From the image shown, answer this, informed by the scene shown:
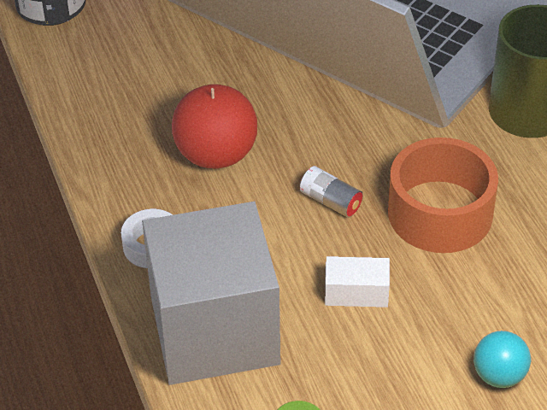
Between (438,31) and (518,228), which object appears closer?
(518,228)

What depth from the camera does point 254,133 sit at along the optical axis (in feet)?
4.252

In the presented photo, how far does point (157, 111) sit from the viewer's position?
4.503ft

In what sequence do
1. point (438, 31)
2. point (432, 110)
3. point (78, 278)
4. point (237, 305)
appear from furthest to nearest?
point (78, 278) → point (438, 31) → point (432, 110) → point (237, 305)

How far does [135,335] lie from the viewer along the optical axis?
3.926 ft

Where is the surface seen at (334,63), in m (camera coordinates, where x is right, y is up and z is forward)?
(0.057, 0.131, 1.360)

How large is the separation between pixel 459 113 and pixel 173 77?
27.4cm

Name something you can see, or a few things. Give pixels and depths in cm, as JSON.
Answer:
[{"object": "block", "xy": [357, 282], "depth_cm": 119.5}]

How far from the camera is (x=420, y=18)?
4.719ft

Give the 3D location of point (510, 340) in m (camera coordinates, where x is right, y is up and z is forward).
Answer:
(0.183, -0.104, 1.133)

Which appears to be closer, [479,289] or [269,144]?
[479,289]

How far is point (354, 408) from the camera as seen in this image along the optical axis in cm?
114.5

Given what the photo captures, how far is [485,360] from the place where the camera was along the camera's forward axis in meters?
1.132

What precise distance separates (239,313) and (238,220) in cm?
7.7

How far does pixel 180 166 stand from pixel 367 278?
225 millimetres

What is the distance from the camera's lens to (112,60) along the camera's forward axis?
142.1 cm

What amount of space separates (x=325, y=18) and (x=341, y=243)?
19.5cm

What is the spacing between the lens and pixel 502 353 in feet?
3.698
